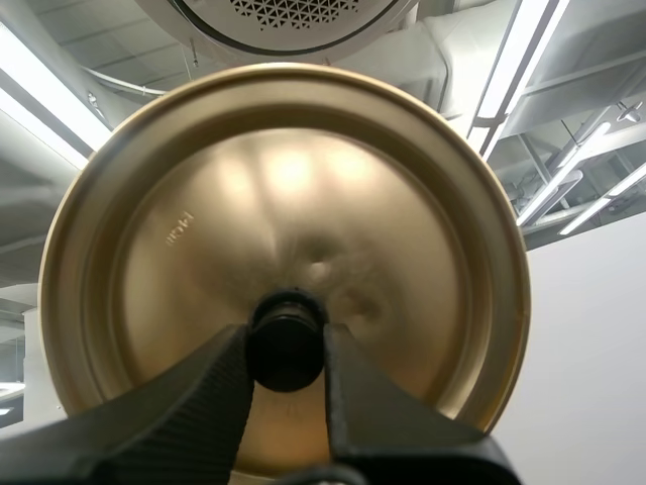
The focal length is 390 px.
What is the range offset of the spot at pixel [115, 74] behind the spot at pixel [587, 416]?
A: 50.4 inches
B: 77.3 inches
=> B: 77.3 inches
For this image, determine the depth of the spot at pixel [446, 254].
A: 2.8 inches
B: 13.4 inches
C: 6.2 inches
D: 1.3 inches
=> C: 6.2 inches
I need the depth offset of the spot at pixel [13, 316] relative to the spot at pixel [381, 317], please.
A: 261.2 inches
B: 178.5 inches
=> B: 178.5 inches
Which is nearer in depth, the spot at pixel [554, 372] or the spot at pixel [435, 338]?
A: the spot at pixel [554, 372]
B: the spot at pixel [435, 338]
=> B: the spot at pixel [435, 338]
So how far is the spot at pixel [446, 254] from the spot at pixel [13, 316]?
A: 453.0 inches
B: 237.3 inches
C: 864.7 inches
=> B: 237.3 inches
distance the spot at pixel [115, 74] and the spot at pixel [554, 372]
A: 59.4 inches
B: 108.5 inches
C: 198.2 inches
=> B: 108.5 inches
